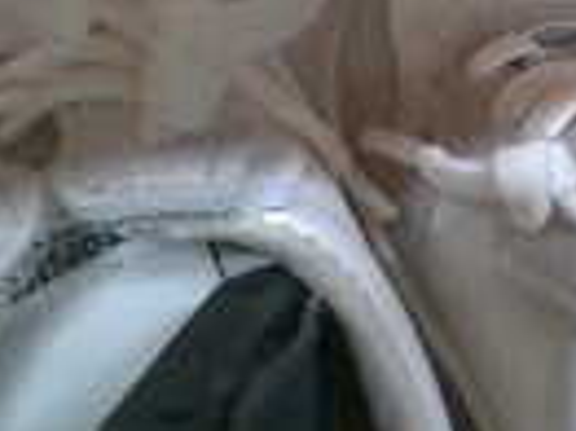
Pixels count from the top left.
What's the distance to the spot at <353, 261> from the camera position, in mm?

92

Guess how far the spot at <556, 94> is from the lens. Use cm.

11

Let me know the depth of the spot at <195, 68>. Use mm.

102

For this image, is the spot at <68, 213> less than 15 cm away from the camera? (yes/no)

Yes

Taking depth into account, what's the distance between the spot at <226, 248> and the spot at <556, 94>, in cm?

4

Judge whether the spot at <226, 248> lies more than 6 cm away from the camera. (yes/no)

Yes

